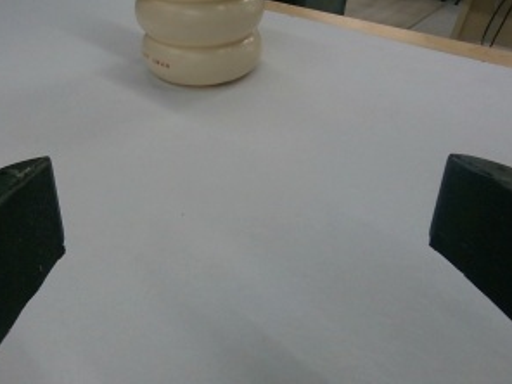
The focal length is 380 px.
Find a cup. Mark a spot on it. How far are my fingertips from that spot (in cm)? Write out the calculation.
Where the fingertips would meet: at (248, 198), depth: about 11.2 cm
Cup: at (201, 35), depth: about 27.2 cm
Ahead = object depth - fingertip depth = 27.2 - 11.2 = 16.0 cm
Right of the fingertips: about -2.1 cm
Down from the fingertips: about -10.9 cm
Total distance = sqrt(ahead^2 + right^2 + down^2) = sqrt(16.0^2 + (-2.1)^2 + (-10.9)^2) = 19.5 cm
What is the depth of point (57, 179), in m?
0.220
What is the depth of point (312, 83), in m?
0.308
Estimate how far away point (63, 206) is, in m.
0.202
